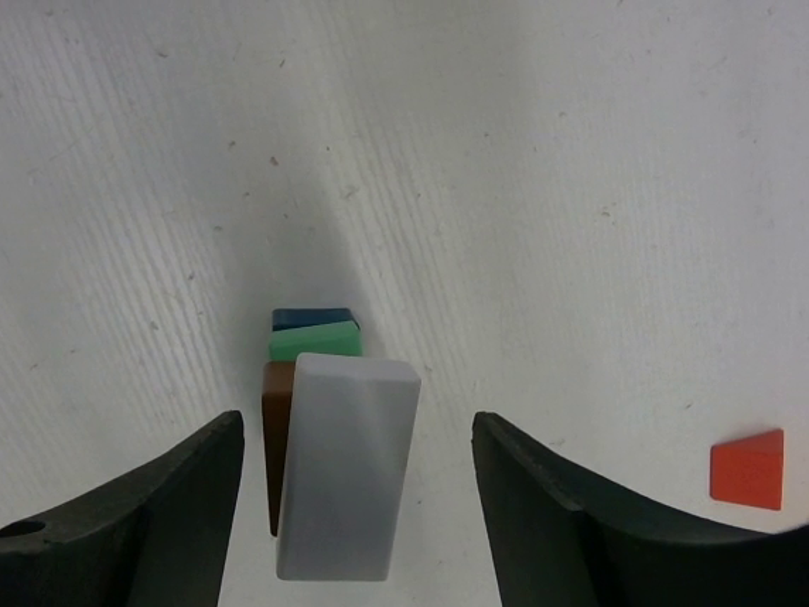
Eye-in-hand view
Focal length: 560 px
Is the red block at pixel [747, 464] left or right of the robot hand? right
Say whether the green block at pixel [335, 337] is less than 20 mm from the pincer tips. no
If the end effector travels 87 mm straight along where it's pointed, does it stop short of the red block at pixel [747, 464]? no
